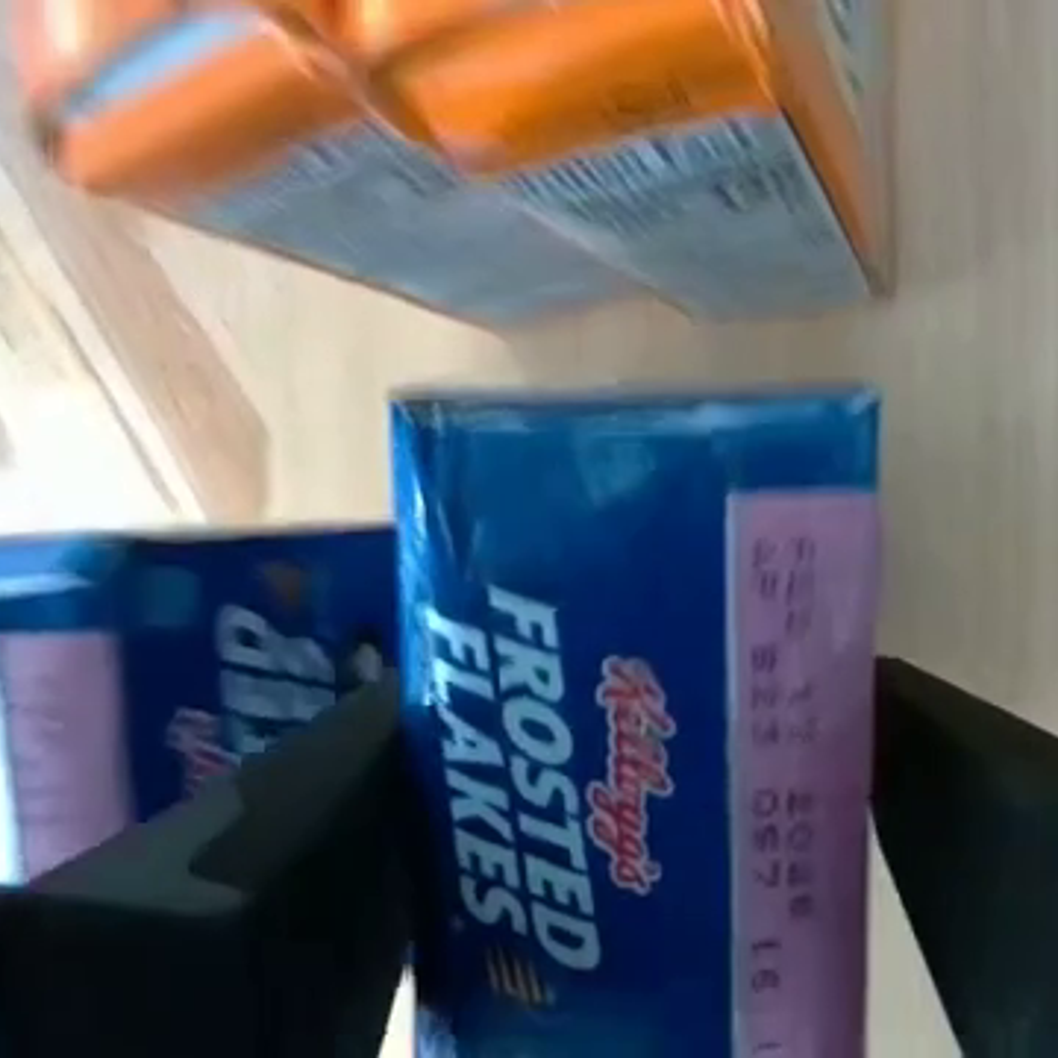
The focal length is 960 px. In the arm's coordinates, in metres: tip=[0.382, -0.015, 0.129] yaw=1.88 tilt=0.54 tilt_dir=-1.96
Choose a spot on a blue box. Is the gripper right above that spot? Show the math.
Blue box: at (630, 706)
Spot straight below the gripper: (663, 703)
Offset right in the image ≈ 0.008 m, after correcting for the viewing angle (in raw pixels, the point is left of the landing spot)
Offset up in the image ≈ 0.006 m
Image right, in the arm's axes = (cos(yaw), sin(yaw)) = (cos(1.88), sin(1.88)) = (-0.304, 0.953)
Image up, in the arm's axes = (-sin(yaw), cos(yaw)) = (-0.953, -0.304)
Move = offset right × image right + offset up × image up = 0.008 × (-0.304, 0.953) + 0.006 × (-0.953, -0.304) = (-0.008, 0.006) m
New position = tip + move = (0.382, -0.015) + (-0.008, 0.006) = (0.374, -0.009) m
Distance to move = √((-0.008)² + 0.006²) = 0.010 m
Lined up (within 0.02 m)? 0.010 < 0.02, so yes
